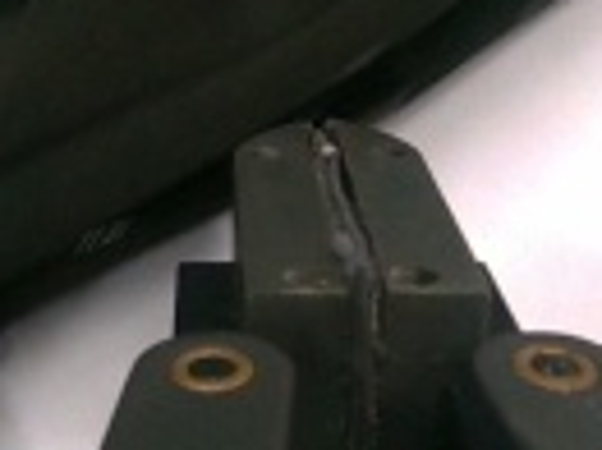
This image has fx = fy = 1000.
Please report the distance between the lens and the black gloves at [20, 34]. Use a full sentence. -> The black gloves at [20, 34] sit 12.3 centimetres from the camera.
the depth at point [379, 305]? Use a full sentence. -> The image puts point [379, 305] at a depth of 7.7 centimetres.
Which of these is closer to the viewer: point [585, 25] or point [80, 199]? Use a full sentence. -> In the depth comparison of point [585, 25] and point [80, 199], the closer one is point [80, 199].
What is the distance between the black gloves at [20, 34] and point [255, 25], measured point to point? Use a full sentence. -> The actual distance between the black gloves at [20, 34] and point [255, 25] is close to 3.1 centimetres.
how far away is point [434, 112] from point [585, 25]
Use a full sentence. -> distance from point [585, 25] to point [434, 112] is roughly 2.7 centimetres
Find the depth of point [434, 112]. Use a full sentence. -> Point [434, 112] sits 14.9 centimetres from the camera.
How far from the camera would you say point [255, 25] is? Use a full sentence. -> Point [255, 25] lies at roughly 11.6 centimetres from the camera.
